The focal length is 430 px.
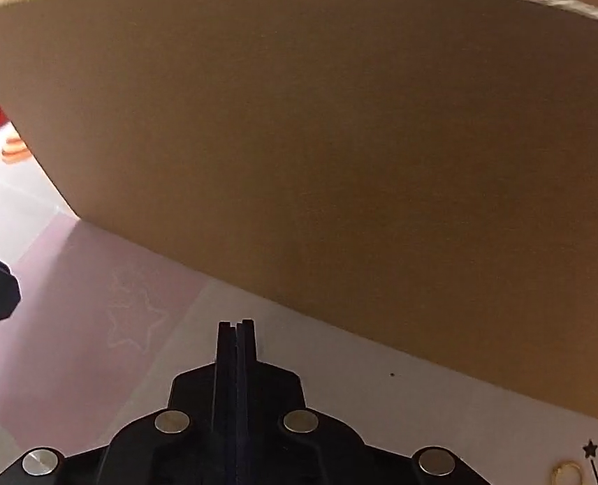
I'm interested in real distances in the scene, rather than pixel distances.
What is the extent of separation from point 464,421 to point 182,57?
0.370 ft

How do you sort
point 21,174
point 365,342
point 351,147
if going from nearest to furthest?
1. point 351,147
2. point 365,342
3. point 21,174

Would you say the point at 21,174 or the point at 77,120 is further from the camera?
the point at 21,174

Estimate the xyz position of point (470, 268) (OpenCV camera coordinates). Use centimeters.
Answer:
(3.2, 0.5, 7.5)

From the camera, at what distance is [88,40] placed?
0.069 m

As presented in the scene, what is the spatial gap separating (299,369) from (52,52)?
0.107 metres

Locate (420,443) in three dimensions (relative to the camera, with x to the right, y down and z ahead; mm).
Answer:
(35, 55, 105)

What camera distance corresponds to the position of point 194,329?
0.134 metres

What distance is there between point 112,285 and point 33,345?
0.040 meters

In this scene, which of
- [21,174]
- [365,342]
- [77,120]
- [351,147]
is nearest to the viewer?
[351,147]

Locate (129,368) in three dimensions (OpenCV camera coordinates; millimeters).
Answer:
(-54, 42, 127)

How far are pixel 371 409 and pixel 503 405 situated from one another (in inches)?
1.55

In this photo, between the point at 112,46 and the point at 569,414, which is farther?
the point at 569,414

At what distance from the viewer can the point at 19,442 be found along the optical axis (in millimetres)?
112

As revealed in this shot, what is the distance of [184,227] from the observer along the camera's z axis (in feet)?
0.400

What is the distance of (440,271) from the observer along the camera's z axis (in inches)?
3.19

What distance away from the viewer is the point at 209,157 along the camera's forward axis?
8.5 centimetres

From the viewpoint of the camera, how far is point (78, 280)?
5.94 inches

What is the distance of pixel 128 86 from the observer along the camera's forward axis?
0.250 feet

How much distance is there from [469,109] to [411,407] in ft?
0.294

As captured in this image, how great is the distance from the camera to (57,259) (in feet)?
0.521

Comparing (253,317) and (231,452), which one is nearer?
(231,452)

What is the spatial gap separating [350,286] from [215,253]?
0.045 m
